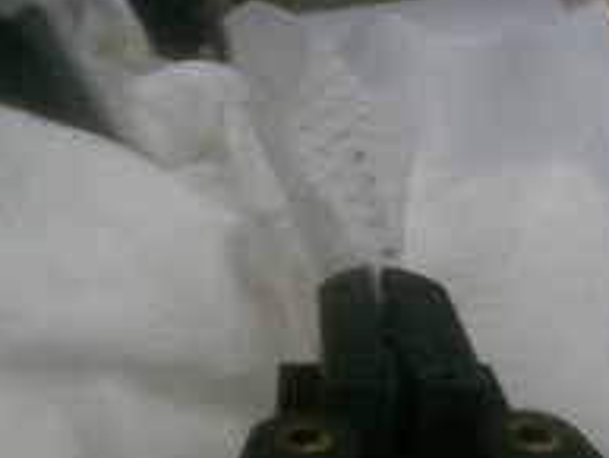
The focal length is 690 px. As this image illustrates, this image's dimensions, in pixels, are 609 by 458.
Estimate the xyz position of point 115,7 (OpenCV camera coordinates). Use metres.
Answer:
(-0.060, -0.070, 0.224)

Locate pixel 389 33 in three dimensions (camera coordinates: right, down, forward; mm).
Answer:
(45, -102, 369)

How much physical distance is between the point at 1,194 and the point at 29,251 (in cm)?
1.7

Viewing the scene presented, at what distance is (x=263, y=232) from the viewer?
0.188 m

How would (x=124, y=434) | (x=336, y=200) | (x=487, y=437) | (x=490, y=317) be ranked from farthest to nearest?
(x=490, y=317) > (x=124, y=434) > (x=336, y=200) > (x=487, y=437)

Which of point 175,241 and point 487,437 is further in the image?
point 175,241

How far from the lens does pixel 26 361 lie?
18.9cm

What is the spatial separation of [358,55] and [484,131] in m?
0.076

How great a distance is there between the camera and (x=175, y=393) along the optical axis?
0.203m

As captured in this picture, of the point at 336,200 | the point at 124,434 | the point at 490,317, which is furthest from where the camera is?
the point at 490,317

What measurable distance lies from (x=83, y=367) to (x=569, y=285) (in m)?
0.219

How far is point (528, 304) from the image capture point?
29.9cm

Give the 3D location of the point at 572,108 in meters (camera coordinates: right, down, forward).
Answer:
(0.146, -0.065, 0.376)

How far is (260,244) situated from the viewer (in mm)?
189

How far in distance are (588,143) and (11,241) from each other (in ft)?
0.967

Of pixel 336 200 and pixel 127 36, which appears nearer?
pixel 336 200

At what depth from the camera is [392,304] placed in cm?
10.2

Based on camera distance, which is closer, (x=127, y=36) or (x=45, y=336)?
(x=45, y=336)

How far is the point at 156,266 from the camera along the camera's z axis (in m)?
0.189

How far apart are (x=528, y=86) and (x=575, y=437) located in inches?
13.49

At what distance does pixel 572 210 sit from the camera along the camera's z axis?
1.096 feet

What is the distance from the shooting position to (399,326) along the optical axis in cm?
9.2
